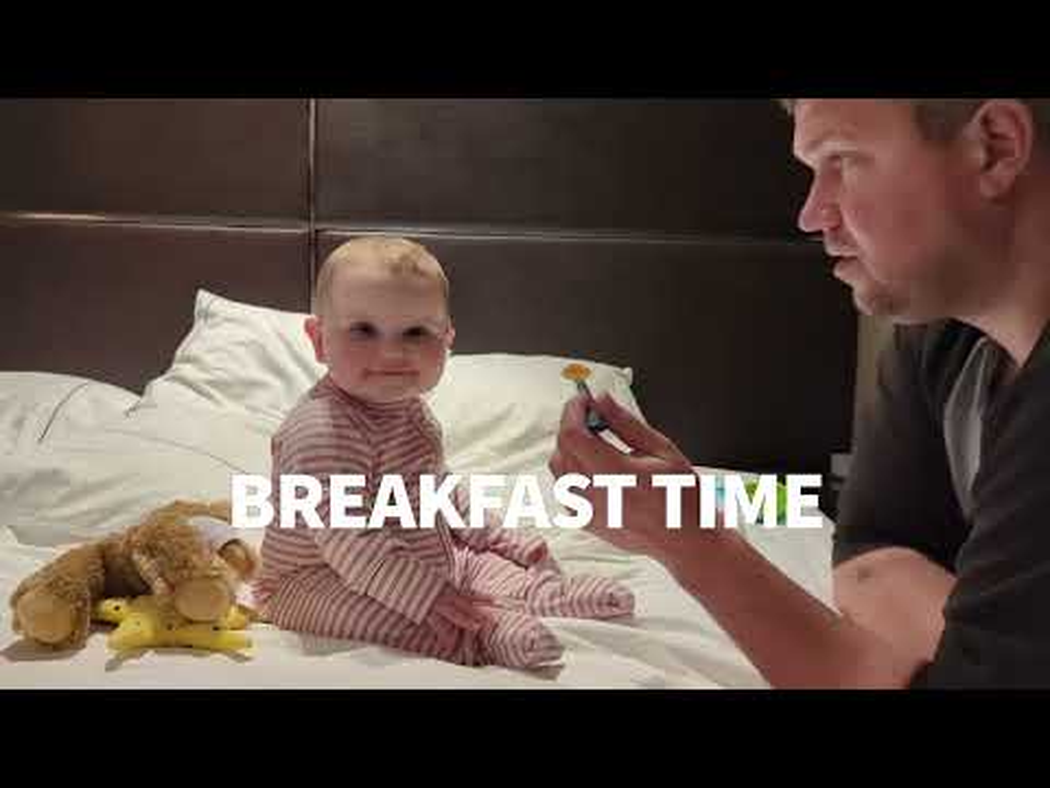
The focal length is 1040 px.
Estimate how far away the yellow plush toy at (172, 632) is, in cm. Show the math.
Endpoints: (96, 619), (251, 620)
Physical size: about 13.0 cm
Size in the image = sqrt((251 - 96)^2 + (620 - 619)^2) = 155 px
Depth = focal length * physical size / size in the image = 1040 * 13.0 / 155 = 87.2 cm
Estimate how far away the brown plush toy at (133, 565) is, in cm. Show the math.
Endpoints: (10, 597), (256, 558)
Physical size: about 21.8 cm
Size in the image = sqrt((256 - 10)^2 + (597 - 558)^2) = 249 px
Depth = focal length * physical size / size in the image = 1040 * 21.8 / 249 = 91.1 cm
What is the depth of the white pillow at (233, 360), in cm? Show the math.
Endpoints: (178, 346), (318, 378)
Physical size: about 19.6 cm
Size in the image = sqrt((318 - 178)^2 + (378 - 346)^2) = 144 px
Depth = focal length * physical size / size in the image = 1040 * 19.6 / 144 = 141.6 cm
